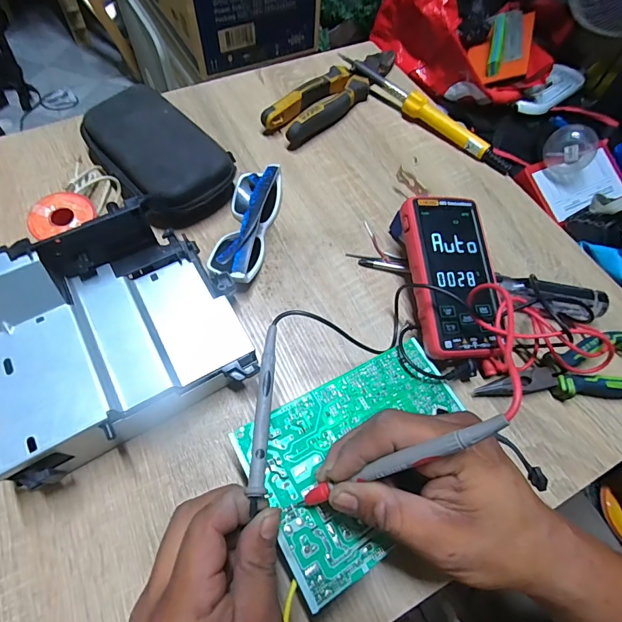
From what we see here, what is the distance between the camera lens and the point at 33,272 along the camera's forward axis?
0.27 m

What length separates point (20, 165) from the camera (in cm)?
43.2

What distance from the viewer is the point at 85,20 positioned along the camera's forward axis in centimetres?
159.5

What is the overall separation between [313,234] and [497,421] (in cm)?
27.2

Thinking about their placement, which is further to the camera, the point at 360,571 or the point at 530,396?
the point at 530,396

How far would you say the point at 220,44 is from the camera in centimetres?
74.4

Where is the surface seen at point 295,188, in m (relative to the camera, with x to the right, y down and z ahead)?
(-0.017, -0.137, 0.431)

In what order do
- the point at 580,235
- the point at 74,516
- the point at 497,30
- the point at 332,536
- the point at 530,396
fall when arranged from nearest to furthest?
1. the point at 332,536
2. the point at 74,516
3. the point at 530,396
4. the point at 580,235
5. the point at 497,30

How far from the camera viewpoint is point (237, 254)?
0.35 metres

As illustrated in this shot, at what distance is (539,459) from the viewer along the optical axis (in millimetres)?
311

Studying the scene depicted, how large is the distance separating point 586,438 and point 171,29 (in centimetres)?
100.6

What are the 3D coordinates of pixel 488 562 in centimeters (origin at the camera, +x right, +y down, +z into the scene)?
(9.2, 13.0, 19.9)

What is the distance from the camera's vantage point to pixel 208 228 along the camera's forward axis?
0.40 metres

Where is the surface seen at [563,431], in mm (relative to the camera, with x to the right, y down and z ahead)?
(211, 100, 322)

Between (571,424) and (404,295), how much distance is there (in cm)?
17.7

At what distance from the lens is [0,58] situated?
4.623 feet

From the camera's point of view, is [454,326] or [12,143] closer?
[454,326]

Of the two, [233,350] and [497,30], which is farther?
[497,30]

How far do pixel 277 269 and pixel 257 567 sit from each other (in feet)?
0.82

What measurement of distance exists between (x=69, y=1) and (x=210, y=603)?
2.17 m

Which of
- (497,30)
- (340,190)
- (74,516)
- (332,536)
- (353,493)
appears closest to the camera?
(353,493)

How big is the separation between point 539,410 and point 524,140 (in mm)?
777

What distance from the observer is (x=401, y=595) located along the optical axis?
0.27m
